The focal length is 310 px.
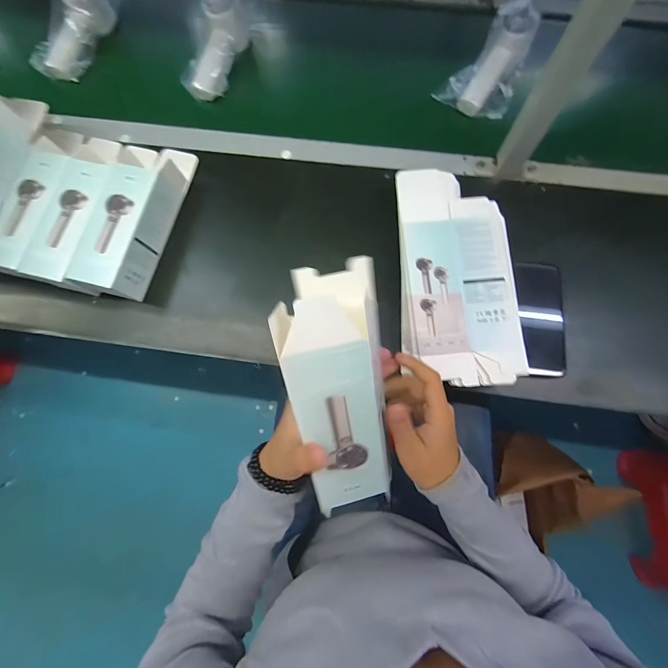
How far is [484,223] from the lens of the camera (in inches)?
14.59

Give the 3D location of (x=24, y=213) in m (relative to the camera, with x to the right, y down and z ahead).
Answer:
(-0.383, -0.151, 0.398)

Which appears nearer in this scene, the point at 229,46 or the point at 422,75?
the point at 229,46

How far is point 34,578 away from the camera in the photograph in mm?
1314

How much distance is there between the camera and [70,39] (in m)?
0.502

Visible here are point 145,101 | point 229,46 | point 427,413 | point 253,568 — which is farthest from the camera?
point 145,101

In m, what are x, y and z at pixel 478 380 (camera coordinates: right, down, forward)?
(0.159, 0.050, 0.342)

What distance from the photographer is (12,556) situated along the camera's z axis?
1.279 metres

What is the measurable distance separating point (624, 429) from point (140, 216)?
1344 millimetres

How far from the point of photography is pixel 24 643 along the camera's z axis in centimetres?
126.0

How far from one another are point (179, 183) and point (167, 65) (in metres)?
0.354

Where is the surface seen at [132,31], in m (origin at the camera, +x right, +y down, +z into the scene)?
(-0.361, -0.544, 0.558)

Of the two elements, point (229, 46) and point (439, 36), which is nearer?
point (229, 46)

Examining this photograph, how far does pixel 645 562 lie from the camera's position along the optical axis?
0.910m

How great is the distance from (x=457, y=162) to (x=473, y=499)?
447mm

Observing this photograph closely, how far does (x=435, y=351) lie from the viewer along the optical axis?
1.137 feet

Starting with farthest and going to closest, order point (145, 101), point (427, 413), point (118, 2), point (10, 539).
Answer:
point (10, 539)
point (145, 101)
point (118, 2)
point (427, 413)

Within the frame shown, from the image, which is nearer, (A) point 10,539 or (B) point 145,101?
(B) point 145,101

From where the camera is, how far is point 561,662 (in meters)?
0.201

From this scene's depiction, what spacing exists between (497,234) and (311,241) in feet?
0.823

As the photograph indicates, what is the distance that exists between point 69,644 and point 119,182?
1881 millimetres

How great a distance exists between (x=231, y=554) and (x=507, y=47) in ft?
2.426

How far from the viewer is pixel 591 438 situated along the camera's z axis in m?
1.029
